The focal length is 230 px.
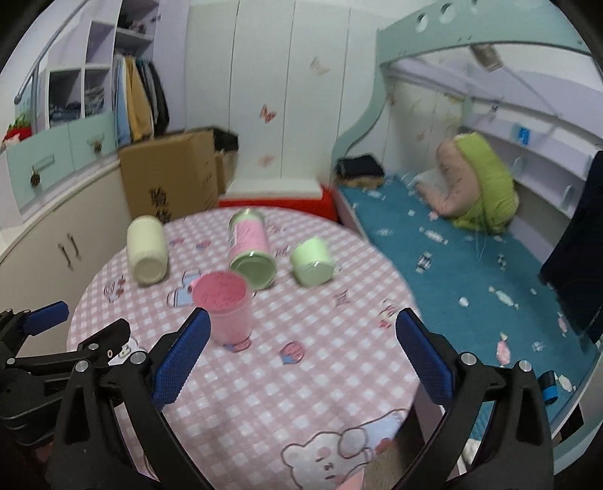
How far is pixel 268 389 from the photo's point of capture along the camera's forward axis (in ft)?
0.689

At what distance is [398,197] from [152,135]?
1675 millimetres

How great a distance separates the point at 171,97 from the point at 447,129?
2.219 metres

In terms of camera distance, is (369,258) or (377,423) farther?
(369,258)

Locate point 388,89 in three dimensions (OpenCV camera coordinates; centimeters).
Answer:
(65.6, -117.7, 137.7)

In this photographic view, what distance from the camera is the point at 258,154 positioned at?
5.325 ft

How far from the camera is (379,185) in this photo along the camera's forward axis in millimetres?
1573

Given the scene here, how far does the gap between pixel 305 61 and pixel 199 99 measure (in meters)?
0.799

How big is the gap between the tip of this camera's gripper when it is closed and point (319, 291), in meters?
0.214

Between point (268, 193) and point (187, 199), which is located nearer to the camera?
point (187, 199)

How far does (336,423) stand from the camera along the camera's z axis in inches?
7.02

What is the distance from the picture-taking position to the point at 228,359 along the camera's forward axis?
9.34 inches

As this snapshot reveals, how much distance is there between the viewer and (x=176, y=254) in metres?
0.394

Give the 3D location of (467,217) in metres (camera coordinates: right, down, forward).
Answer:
(0.991, -0.169, 1.129)

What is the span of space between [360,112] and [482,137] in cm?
102.1

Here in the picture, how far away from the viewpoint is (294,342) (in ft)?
0.864

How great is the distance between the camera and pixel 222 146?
134.3 cm

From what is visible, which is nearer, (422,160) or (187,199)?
(187,199)

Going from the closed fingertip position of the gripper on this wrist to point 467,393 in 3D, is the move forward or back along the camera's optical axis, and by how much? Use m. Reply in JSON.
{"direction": "back", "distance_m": 0.082}

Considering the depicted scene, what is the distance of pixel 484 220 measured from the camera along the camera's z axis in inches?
41.78

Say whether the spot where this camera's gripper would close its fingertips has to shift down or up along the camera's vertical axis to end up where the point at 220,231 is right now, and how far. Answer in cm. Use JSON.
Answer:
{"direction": "up", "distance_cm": 6.5}

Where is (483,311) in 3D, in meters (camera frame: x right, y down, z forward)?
(0.664, 0.240, 0.635)

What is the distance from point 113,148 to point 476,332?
6.005ft

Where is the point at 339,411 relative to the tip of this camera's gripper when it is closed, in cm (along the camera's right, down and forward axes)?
(3.8, 13.1, 6.1)

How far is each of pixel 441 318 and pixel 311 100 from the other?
5.058 feet

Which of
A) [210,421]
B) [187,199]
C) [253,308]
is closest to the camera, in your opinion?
[210,421]

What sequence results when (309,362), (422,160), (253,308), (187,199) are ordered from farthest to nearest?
1. (422,160)
2. (187,199)
3. (253,308)
4. (309,362)
